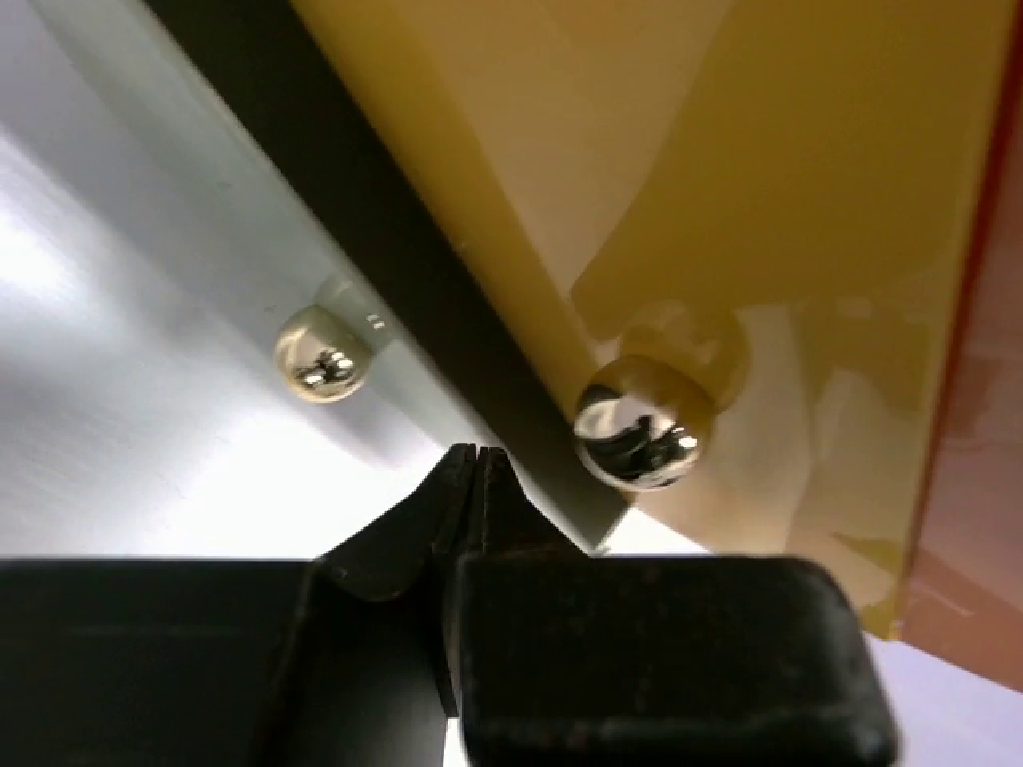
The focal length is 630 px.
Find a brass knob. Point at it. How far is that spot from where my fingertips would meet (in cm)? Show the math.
Where the fingertips would meet: pixel (476, 460), depth ≈ 14.9 cm
Brass knob: pixel (644, 419), depth ≈ 9.8 cm
Forward = object depth - fingertip depth = 9.8 - 14.9 = -5.1 cm
Right of the fingertips ≈ 2.8 cm
Down from the fingertips ≈ -1.2 cm
Distance = sqrt(forward^2 + right^2 + down^2) = sqrt((-5.1)^2 + 2.8^2 + (-1.2)^2) = 5.9 cm
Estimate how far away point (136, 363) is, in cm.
17.5
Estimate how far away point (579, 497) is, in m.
0.178
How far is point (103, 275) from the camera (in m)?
0.162
